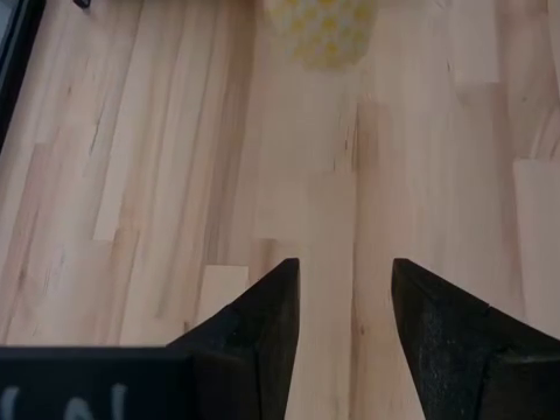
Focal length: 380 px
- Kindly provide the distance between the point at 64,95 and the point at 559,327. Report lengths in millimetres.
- 537 millimetres.
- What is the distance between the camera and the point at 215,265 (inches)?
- 13.8 inches.
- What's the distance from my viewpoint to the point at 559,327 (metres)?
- 0.273 metres.
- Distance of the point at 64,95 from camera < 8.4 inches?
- No.
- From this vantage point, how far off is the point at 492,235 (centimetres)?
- 30.3 centimetres.
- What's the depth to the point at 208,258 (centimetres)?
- 35.3 centimetres.
